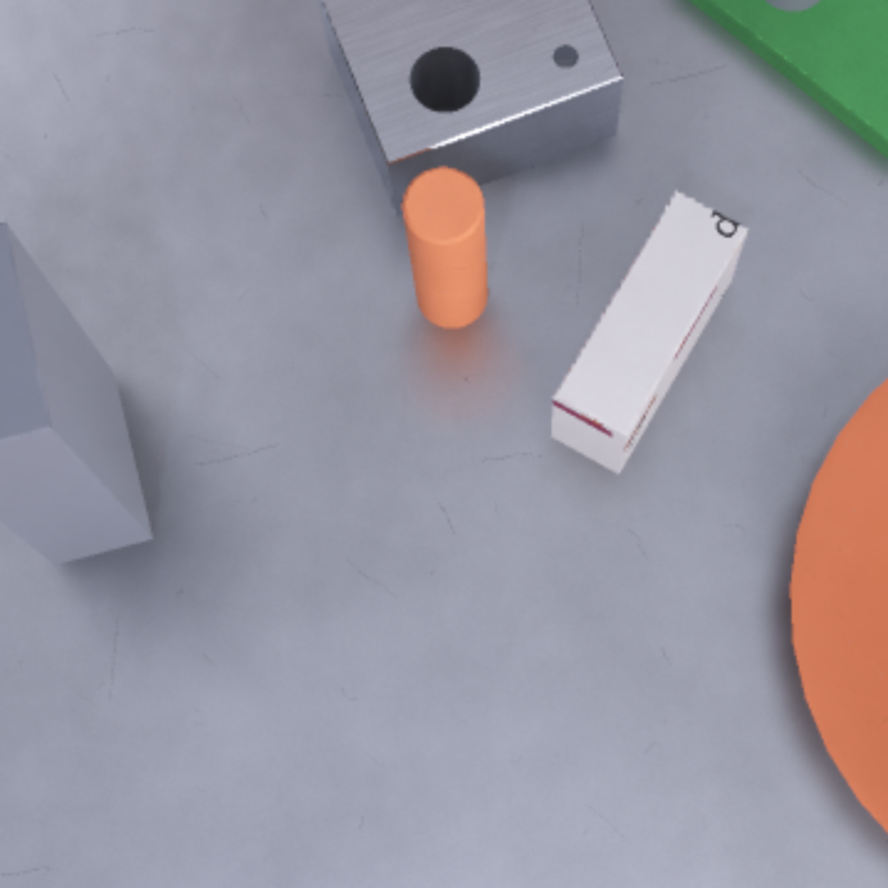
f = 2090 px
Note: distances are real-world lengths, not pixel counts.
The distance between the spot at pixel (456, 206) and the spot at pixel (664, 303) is 3 inches.
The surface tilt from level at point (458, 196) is 0 deg.
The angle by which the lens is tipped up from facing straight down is 13 deg.
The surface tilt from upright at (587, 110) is 0 deg.
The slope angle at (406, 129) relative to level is 0 deg.
